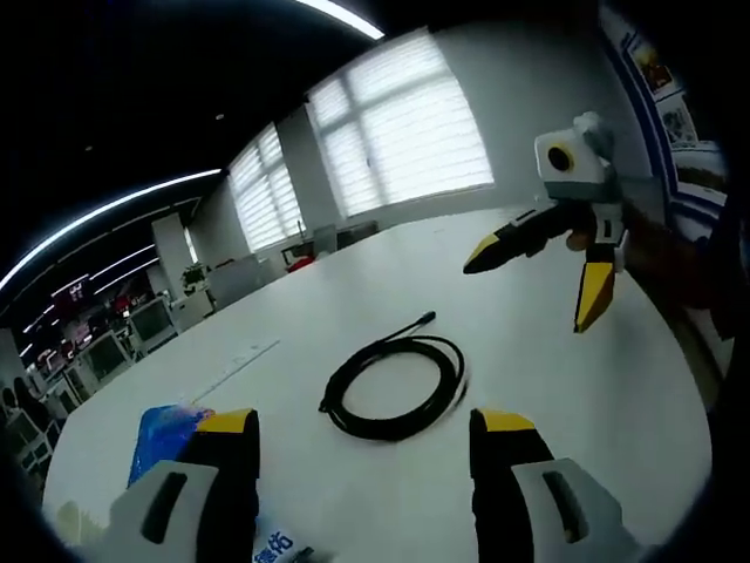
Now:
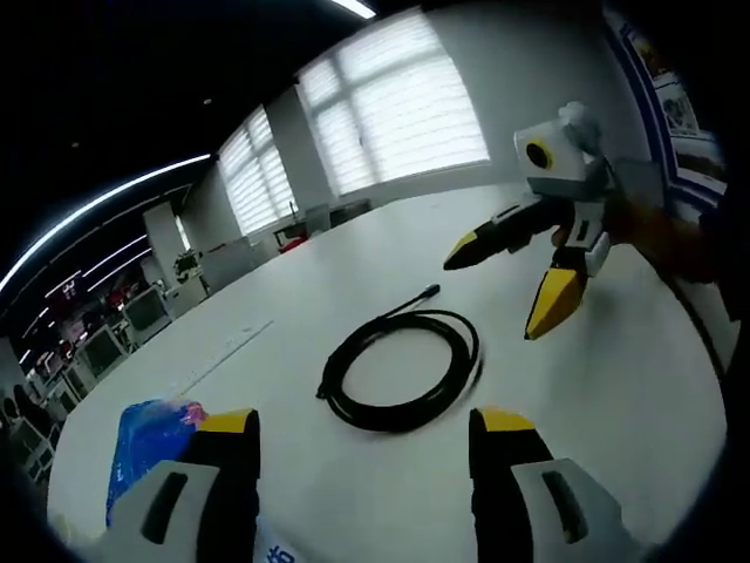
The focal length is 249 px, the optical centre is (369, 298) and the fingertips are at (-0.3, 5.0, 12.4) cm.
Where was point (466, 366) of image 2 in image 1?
[453, 384]
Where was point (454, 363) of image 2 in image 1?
[442, 381]
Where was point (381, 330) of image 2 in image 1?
[379, 353]
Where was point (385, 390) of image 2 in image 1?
[382, 405]
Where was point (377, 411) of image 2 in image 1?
[375, 423]
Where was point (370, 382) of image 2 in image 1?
[368, 399]
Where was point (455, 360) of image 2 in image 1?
[443, 380]
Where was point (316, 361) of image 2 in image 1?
[320, 380]
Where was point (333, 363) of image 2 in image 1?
[335, 381]
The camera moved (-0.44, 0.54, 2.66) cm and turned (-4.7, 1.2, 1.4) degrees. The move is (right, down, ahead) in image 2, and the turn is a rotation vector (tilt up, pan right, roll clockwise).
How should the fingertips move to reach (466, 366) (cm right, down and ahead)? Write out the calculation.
Same point in image 1: (453, 384)
Lens distortion: small
Without the rotation = (453, 384) rotated by (4.7, -1.2, -1.4) degrees = (447, 359)
Disparity in x = 447 - 466 = -19 px
Pixels from centre = 447 - 369 = 78 px
Depth = (focal length × move right - pixels from centre × move ahead) / disparity = (249 × (-0.44) - 78 × 2.66) / (-19) = (-109.56 - 207.48) / (-19) = -317.04 / (-19) = 16.7 cm
Right of the camera ≈ 7.1 cm
Down from the camera ≈ 5.0 cm
Offset = (right, down, depth) - fingertips = (7.1, 5.0, 16.7) - (-0.3, 5.0, 12.4) = (7.4, 0.0, 4.3) cm
Between the fingers? no
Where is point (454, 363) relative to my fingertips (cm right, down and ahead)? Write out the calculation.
Same point in image 1: (442, 381)
Lens distortion: too large to triangulate
Estimated depth ≈ 17.7 cm
Right of the camera ≈ 6.5 cm
Down from the camera ≈ 4.9 cm
Offset = (right, down, depth) - fingertips = (6.5, 4.9, 17.7) - (-0.3, 5.0, 12.4) = (6.8, -0.1, 5.3) cm
Between the fingers? no
